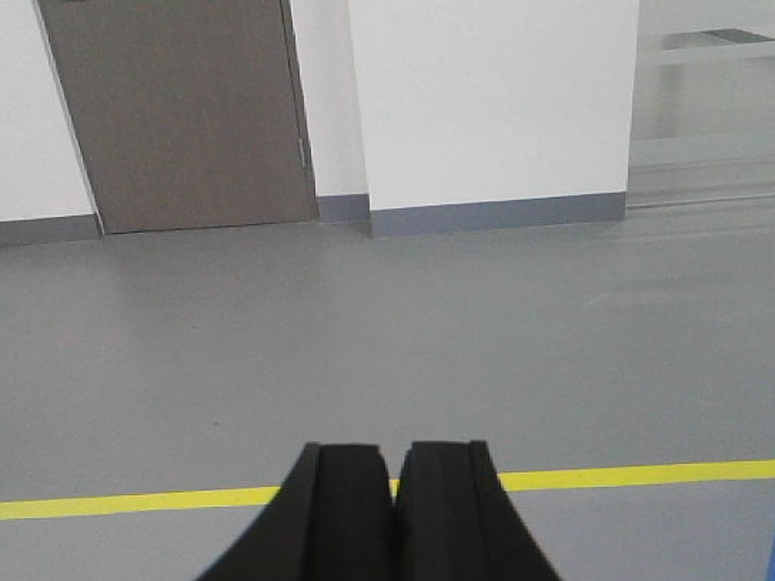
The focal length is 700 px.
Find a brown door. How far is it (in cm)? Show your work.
Position in the image: (186, 114)
Edges: (71, 117), (303, 102)
Apparent span = √((303 - 71)² + (117 - 102)²) = 232 px
Physical span ≈ 89.9 cm
Depth = focal length · physical span / apparent span = 700 · 89.9 / 232 = 271.3 cm
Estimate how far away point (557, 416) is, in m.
1.588
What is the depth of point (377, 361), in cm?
186.6
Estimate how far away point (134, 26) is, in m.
2.586
